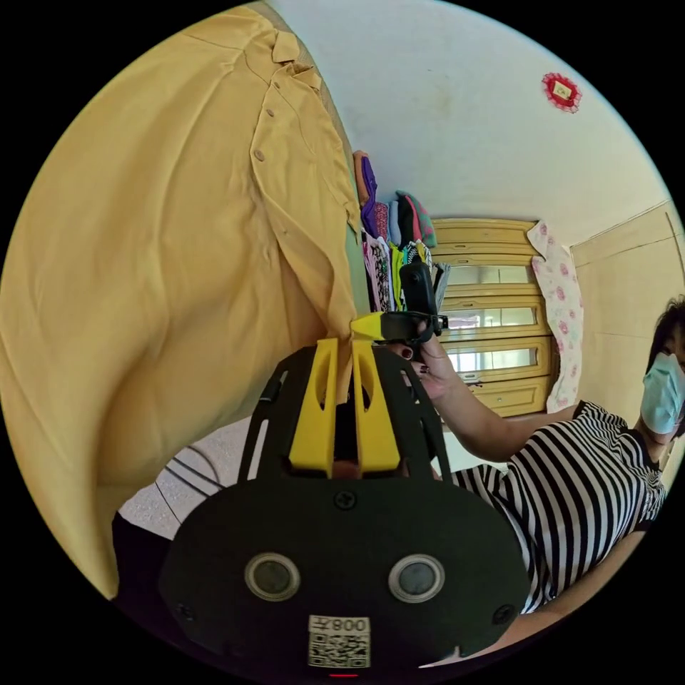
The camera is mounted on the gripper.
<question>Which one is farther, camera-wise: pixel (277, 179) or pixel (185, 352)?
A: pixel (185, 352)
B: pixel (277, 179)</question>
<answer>B: pixel (277, 179)</answer>
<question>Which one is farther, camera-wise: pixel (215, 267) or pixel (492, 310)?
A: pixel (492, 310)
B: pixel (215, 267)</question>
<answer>A: pixel (492, 310)</answer>
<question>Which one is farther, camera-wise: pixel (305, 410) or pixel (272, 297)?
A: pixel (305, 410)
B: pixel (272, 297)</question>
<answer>B: pixel (272, 297)</answer>
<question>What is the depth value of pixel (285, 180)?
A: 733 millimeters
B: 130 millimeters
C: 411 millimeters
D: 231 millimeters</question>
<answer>D: 231 millimeters</answer>
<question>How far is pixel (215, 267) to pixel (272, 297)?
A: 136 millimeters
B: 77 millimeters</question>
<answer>B: 77 millimeters</answer>
